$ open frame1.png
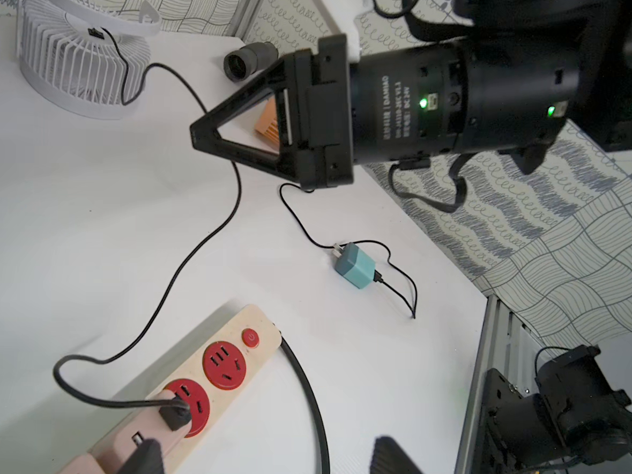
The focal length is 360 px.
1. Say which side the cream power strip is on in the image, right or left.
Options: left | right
left
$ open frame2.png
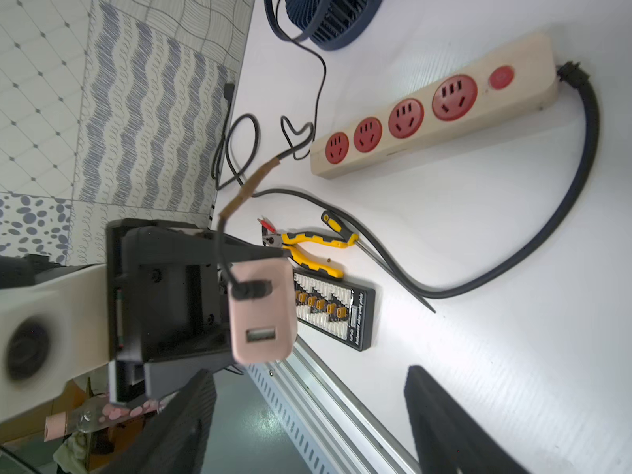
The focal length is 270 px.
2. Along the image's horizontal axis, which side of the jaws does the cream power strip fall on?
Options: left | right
right
